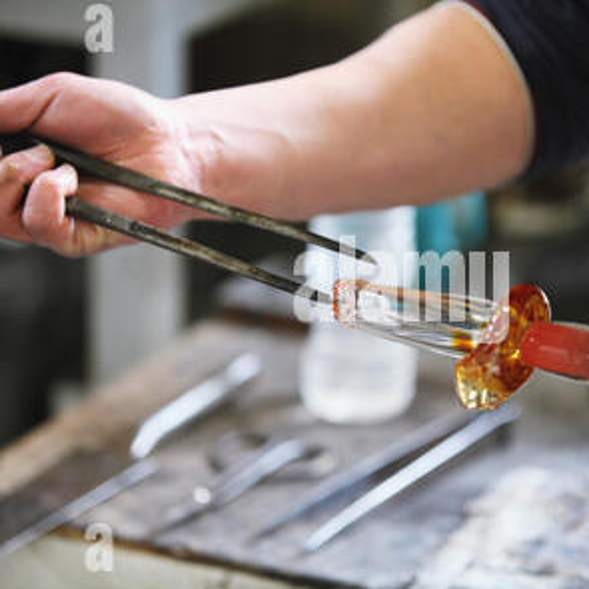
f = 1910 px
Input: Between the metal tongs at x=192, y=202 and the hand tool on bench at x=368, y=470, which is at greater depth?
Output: the hand tool on bench
